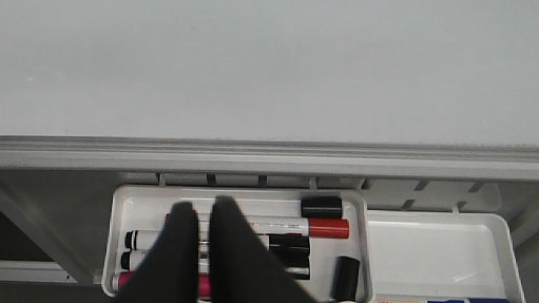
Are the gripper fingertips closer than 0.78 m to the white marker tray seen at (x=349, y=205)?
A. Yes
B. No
A. Yes
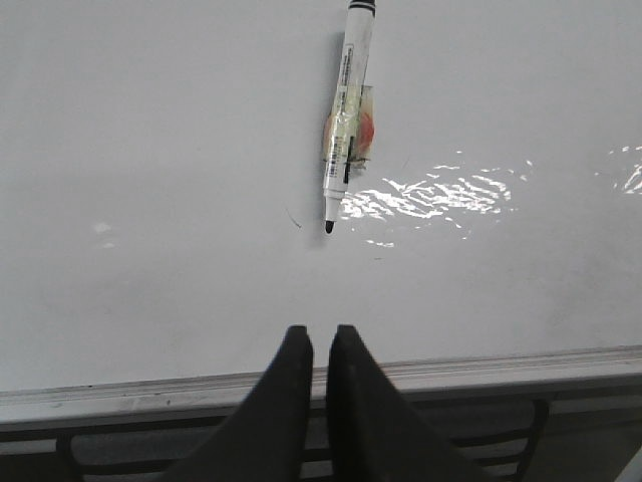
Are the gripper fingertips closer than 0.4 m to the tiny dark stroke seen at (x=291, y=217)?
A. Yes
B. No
A. Yes
